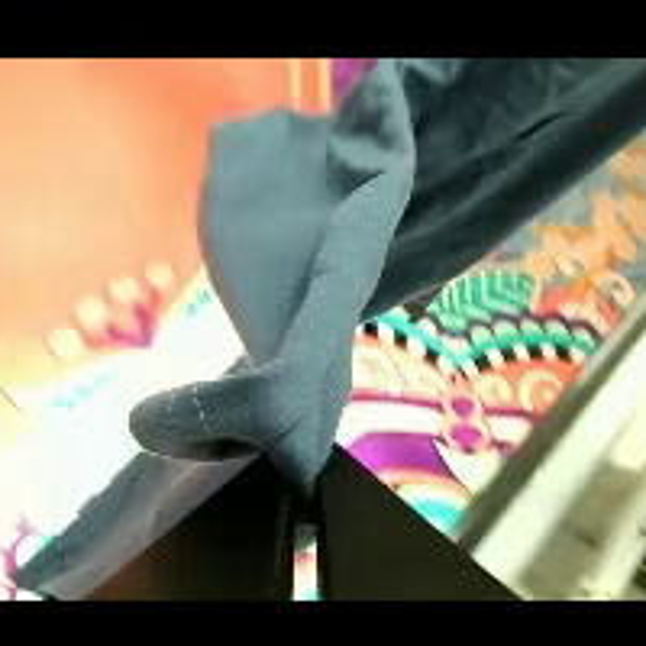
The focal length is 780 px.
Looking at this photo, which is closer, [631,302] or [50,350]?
[50,350]

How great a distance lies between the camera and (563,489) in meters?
0.76

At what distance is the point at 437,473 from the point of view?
2.432ft

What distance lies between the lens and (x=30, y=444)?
624mm

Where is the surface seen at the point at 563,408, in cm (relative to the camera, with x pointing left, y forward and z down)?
(-25.0, 81.3, 8.9)

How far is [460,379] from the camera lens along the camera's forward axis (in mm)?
795

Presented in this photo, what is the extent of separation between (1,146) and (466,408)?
1.674 feet

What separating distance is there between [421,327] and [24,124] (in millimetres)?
434

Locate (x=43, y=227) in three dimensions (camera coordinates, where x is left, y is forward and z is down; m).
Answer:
(0.252, 0.696, -0.086)

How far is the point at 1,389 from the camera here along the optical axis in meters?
0.63

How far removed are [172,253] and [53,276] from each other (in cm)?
10.9

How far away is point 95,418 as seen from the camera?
2.129 feet

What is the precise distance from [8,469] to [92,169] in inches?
11.45

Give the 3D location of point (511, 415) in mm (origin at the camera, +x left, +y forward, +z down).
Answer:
(-193, 797, 94)

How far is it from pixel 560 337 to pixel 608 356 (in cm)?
5.7

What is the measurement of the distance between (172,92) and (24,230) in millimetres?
217

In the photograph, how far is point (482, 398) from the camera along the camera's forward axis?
0.79 m

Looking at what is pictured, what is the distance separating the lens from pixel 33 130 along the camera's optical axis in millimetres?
725

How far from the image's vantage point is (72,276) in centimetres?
68.7
